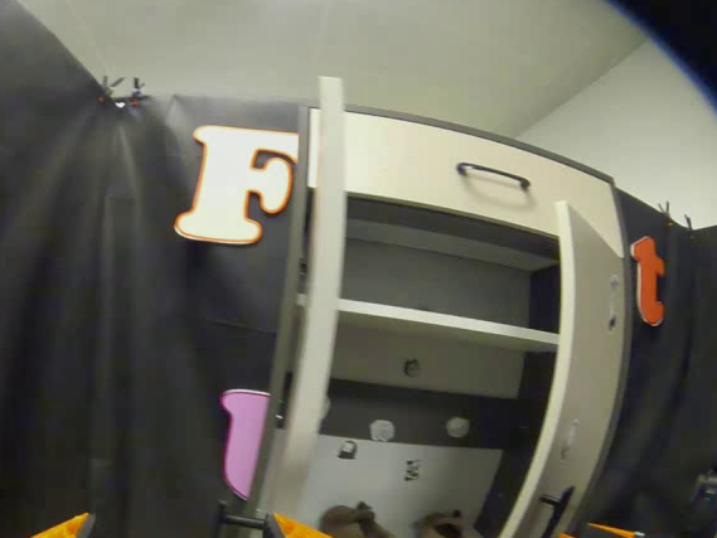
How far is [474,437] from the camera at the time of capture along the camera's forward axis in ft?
2.418

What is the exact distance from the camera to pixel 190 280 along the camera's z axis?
2.472ft

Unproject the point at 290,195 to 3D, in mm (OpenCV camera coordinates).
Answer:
(-134, -175, 838)

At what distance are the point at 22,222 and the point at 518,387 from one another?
3.178 ft

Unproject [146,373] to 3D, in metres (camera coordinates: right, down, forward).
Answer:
(-0.421, 0.239, 0.703)

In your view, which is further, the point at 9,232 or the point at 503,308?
the point at 503,308

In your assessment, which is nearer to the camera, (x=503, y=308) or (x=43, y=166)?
(x=43, y=166)

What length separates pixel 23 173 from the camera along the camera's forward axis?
460mm

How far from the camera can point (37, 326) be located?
18.82 inches

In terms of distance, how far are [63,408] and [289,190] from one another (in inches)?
26.39

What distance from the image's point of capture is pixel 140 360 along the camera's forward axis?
0.704m

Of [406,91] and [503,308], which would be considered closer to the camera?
[503,308]

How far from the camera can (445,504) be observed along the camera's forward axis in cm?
70.3

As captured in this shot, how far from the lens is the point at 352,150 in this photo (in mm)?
533

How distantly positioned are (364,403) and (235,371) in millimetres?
266

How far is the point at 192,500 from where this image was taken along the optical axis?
0.670 metres

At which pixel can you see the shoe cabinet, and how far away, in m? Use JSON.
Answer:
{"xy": [451, 300], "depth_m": 0.769}

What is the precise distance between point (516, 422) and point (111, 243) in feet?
3.079
